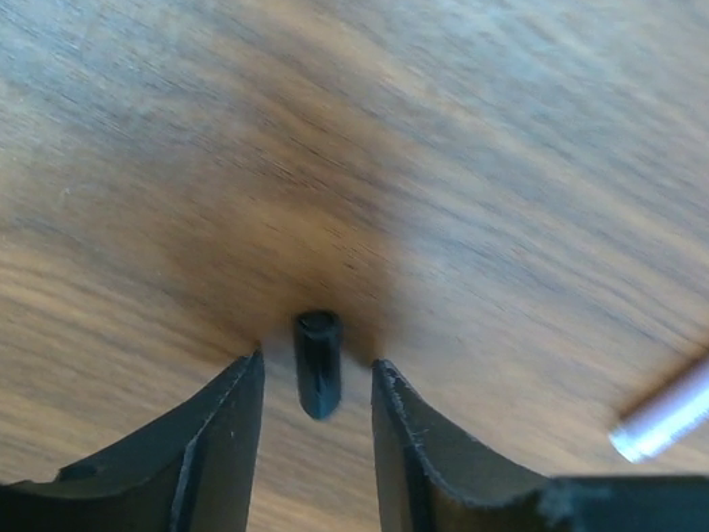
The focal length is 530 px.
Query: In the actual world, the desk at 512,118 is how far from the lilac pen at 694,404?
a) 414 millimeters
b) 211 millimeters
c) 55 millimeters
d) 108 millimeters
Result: d
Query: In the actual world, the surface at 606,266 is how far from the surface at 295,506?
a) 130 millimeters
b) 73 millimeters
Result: a
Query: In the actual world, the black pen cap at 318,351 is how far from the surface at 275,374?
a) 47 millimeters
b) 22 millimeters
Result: b
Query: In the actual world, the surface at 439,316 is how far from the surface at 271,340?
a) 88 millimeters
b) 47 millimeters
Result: b
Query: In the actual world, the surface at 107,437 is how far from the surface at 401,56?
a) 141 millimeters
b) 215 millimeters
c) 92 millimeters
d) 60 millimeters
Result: a
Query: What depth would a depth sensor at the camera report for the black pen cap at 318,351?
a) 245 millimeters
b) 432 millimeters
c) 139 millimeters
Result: c
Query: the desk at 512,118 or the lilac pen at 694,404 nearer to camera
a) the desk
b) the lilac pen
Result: a
